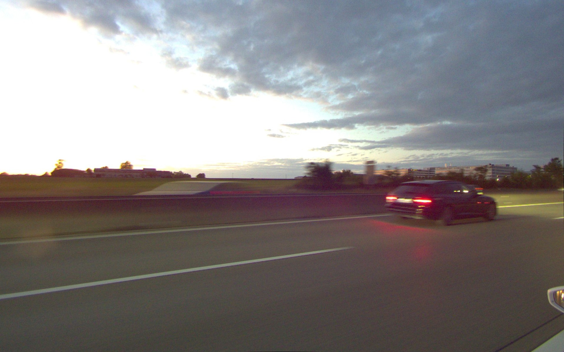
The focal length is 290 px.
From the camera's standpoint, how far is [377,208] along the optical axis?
335 inches

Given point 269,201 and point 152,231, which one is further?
point 269,201

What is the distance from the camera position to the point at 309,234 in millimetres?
7611

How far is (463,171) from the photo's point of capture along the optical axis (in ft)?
201

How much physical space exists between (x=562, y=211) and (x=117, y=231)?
19.6 meters

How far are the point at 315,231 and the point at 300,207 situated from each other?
8.87 ft

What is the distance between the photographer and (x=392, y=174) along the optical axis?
49727 mm

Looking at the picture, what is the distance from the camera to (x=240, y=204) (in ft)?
31.4

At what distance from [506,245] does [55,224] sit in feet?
35.4

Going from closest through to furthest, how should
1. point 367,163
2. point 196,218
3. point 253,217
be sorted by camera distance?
point 196,218, point 253,217, point 367,163

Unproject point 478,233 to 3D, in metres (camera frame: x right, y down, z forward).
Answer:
(5.44, 1.51, 8.11)

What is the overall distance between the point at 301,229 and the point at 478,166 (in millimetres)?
71982

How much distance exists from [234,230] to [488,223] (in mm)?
8750

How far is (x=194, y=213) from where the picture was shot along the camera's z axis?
28.8ft

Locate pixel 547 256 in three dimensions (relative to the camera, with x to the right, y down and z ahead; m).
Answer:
(5.29, 1.52, 5.81)

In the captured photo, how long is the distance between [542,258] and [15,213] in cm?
1141

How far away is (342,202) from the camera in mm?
11915

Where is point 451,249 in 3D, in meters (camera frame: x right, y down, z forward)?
(3.66, 1.49, 6.32)

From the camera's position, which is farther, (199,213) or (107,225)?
(199,213)

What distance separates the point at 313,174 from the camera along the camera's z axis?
133ft

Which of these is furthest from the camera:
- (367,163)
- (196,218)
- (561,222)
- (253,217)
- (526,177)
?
(526,177)

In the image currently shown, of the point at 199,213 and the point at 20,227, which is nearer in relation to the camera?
the point at 20,227

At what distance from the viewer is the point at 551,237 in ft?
25.9
